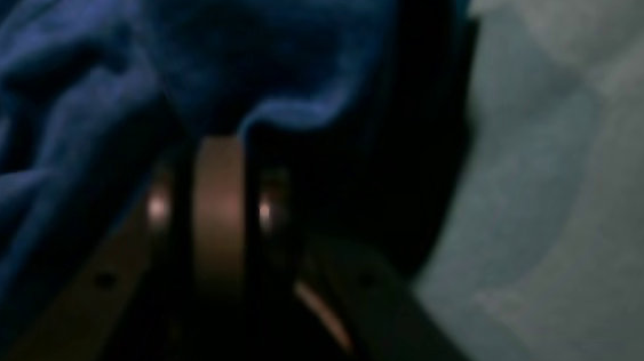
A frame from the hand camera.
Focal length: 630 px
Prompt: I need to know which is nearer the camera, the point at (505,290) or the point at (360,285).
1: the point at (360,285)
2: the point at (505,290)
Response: 1

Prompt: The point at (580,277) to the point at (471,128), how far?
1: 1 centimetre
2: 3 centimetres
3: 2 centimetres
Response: 2

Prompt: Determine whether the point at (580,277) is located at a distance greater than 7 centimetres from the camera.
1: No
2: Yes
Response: 2

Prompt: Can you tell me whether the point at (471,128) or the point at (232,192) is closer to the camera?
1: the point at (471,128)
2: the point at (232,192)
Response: 2

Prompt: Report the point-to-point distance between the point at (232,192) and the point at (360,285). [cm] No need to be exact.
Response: 2 centimetres

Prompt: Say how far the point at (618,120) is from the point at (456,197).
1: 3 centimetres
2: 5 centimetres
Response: 1

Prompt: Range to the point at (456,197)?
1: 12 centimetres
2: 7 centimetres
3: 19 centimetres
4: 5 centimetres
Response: 1

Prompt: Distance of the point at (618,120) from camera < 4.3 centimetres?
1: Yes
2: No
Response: 2

